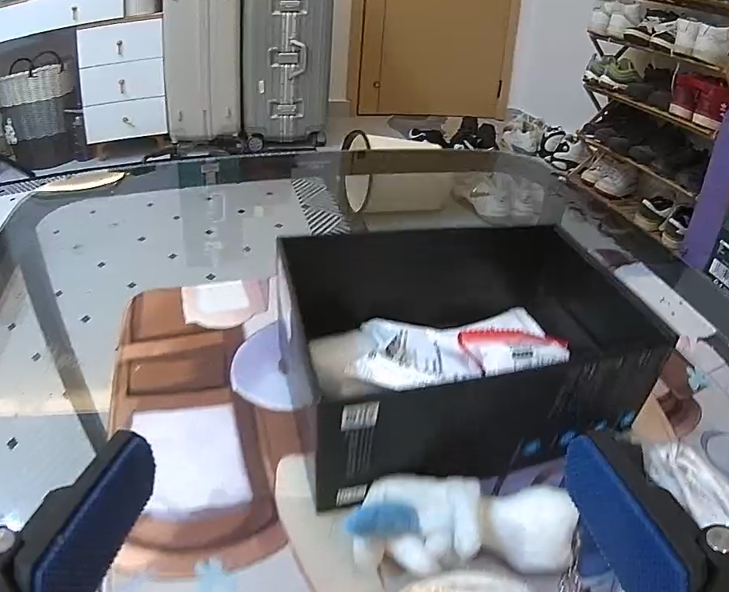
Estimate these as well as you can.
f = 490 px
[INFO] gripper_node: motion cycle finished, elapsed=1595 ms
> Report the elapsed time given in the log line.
1595 ms
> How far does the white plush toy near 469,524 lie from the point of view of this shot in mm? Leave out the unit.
164
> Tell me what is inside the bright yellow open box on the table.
The open box on the table is black, not yellow, and it holds white packets, one with red on it.
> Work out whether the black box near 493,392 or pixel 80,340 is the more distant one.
pixel 80,340
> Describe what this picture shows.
A gripper with blue pads reaches over a glass table with an illustrated mat, an open container of packets and a white plush toy, in a room with suitcases, drawers and many shoes.
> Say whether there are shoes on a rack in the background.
Yes, a rack on the right side holds several rows of shoes.
